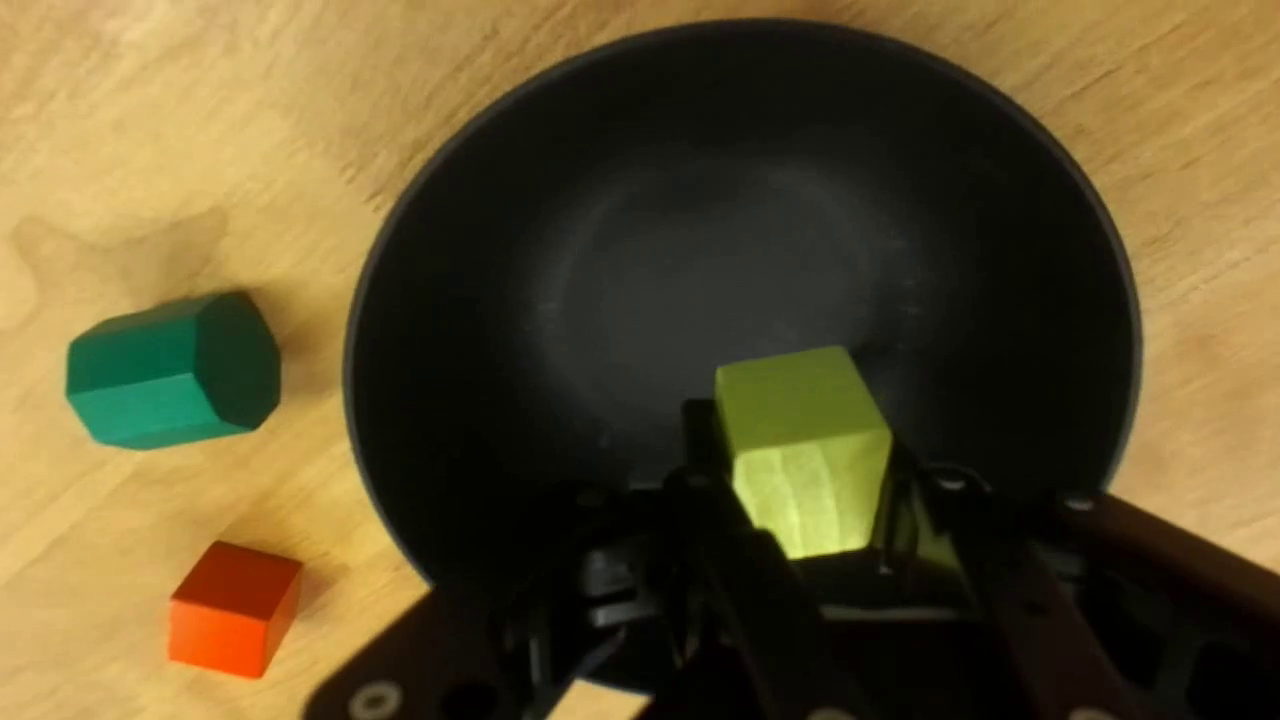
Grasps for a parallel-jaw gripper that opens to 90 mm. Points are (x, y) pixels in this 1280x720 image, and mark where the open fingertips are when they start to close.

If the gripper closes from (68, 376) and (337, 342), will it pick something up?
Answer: Yes

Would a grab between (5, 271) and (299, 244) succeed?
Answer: No

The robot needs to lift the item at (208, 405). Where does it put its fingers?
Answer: [[59, 353], [338, 358]]

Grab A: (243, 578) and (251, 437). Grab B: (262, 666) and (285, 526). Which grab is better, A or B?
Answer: B

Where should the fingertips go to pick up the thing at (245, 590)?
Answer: [[169, 575], [323, 613]]

